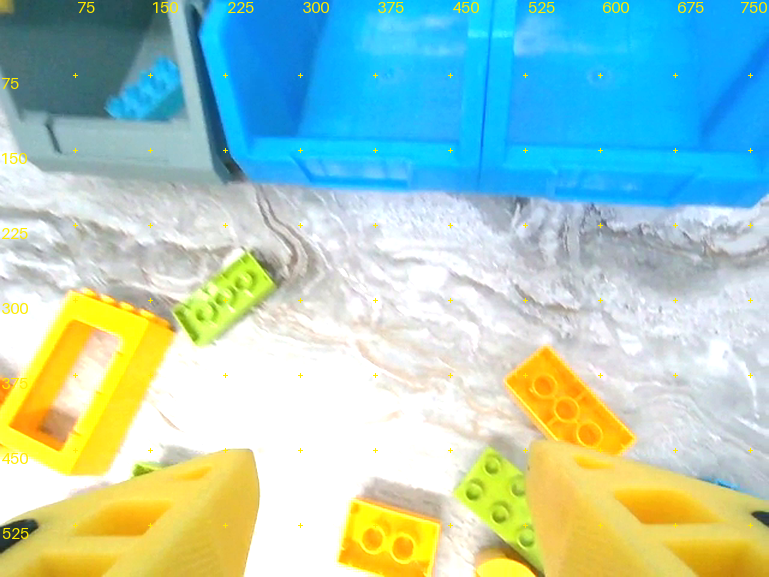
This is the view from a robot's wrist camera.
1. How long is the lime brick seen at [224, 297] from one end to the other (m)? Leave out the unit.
0.064
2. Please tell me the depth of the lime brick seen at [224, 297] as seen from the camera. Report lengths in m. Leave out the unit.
0.308
